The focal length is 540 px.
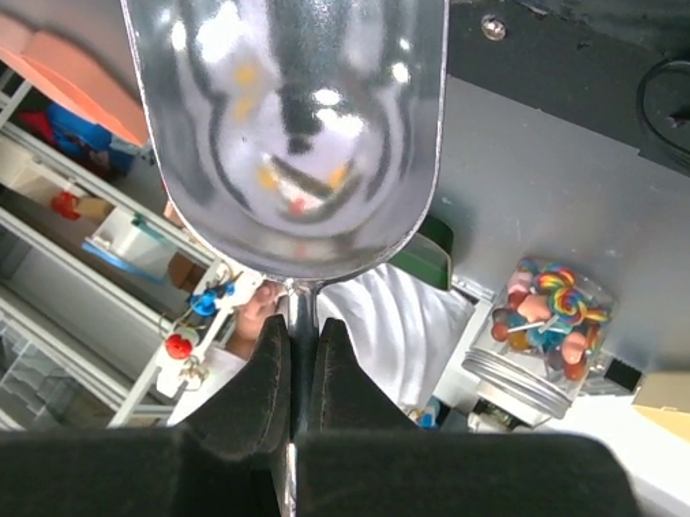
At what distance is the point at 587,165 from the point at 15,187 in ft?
8.88

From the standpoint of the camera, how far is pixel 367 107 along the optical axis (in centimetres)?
10.7

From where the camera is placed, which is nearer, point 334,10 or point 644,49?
point 334,10

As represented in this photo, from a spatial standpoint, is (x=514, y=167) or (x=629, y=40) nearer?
(x=629, y=40)

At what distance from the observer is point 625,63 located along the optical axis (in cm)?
18.9

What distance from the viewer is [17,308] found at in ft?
7.10

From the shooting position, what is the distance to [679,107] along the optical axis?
0.19 m

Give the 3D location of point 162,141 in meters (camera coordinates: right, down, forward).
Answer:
(-0.038, -0.025, 0.112)

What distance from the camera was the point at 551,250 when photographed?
0.39m

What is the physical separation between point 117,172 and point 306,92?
270.4 cm

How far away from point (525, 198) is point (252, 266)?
261mm

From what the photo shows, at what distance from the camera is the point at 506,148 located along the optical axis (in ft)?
0.96

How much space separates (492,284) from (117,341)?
1.95 metres

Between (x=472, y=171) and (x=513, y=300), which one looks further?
(x=513, y=300)

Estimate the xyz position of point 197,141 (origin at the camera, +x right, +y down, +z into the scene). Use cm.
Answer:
(-3.1, -2.4, 11.0)

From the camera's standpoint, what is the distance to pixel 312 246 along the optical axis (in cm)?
11.5

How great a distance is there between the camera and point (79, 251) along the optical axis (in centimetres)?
225.1

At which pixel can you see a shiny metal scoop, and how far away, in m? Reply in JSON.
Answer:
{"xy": [284, 89], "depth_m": 0.105}
